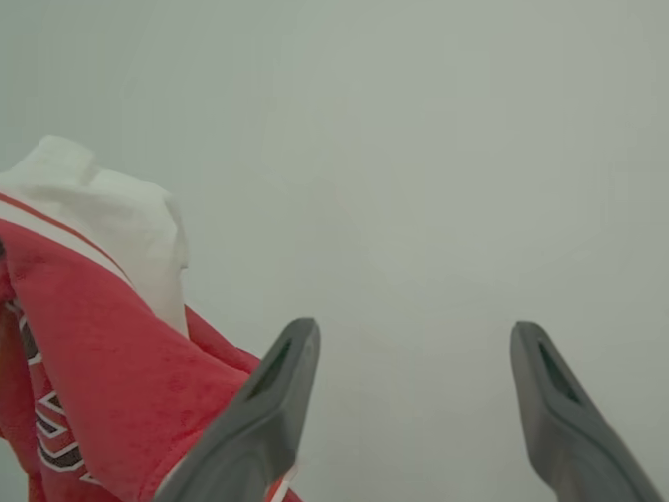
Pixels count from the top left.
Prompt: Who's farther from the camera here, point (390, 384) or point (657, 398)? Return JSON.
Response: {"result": "point (390, 384)"}

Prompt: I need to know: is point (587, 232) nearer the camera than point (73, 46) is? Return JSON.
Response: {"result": true}

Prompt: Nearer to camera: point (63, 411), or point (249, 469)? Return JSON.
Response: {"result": "point (249, 469)"}

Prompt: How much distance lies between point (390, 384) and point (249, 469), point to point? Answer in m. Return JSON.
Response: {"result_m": 0.574}

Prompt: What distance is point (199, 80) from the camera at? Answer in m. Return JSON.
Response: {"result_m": 0.669}

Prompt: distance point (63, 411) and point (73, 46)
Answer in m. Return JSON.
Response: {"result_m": 0.648}

